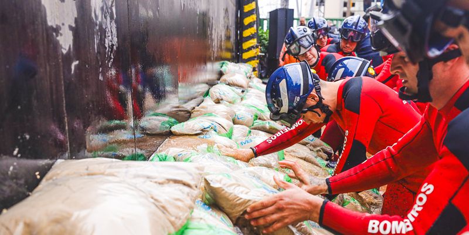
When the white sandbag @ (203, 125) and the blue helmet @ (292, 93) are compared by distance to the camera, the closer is the blue helmet.
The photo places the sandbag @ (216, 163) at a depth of 2.01 m.
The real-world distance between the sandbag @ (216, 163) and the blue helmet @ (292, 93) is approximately 0.53 m.
